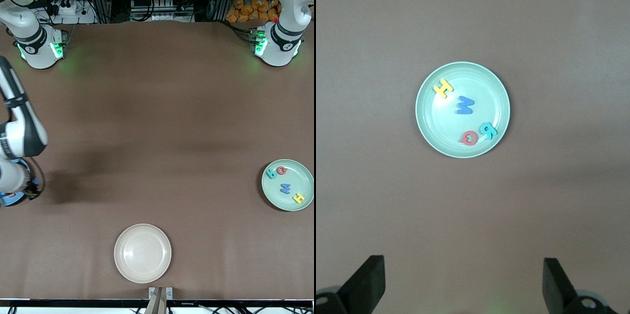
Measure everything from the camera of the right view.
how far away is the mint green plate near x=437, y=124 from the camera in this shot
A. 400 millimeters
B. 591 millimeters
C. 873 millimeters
B
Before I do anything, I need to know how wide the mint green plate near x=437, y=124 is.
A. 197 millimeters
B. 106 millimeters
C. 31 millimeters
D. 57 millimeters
A
